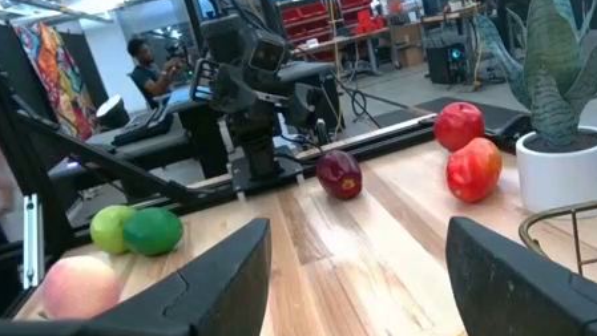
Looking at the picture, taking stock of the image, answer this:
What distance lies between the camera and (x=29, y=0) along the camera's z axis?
14.472 feet

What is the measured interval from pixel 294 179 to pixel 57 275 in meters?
0.388

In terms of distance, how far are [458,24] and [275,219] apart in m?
4.773

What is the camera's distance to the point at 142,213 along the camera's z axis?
24.20 inches

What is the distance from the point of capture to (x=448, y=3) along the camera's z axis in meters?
4.712

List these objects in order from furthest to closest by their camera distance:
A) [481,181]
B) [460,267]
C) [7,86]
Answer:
[7,86] > [481,181] > [460,267]

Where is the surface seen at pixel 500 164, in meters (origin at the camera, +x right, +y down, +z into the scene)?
(0.263, -0.005, 0.549)

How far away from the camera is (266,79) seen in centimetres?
59.9

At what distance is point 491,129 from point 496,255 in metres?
0.691

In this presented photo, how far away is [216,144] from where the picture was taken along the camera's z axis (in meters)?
1.130

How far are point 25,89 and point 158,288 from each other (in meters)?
3.757

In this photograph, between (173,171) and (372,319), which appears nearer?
(372,319)

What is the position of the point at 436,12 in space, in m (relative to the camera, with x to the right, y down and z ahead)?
(1.600, -1.799, 4.897)

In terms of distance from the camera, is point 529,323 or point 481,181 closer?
point 529,323

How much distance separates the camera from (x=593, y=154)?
41.5 centimetres

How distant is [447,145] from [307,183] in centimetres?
23.8

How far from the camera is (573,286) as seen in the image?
67 millimetres

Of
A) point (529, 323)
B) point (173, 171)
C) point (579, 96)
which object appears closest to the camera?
point (529, 323)

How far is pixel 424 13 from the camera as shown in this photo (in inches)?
195.20

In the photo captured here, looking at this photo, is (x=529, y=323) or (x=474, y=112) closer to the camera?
(x=529, y=323)

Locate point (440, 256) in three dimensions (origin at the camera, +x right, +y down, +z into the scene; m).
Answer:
(0.145, 0.091, 0.436)

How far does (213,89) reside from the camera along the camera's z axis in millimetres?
554

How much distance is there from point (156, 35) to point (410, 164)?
4391mm
